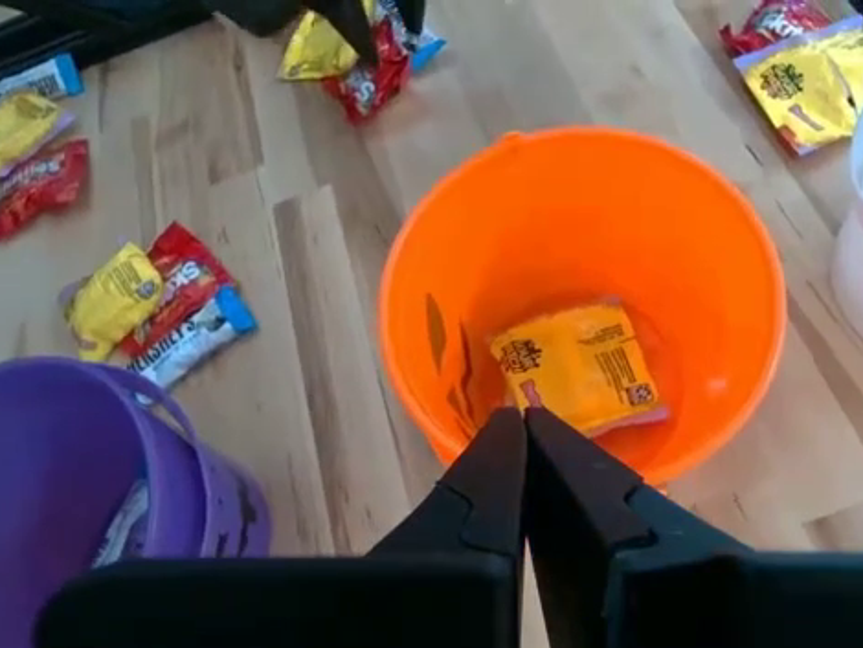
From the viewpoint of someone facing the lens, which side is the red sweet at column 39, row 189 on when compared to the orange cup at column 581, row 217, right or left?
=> right
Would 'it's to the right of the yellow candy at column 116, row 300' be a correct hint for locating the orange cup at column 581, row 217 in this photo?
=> yes
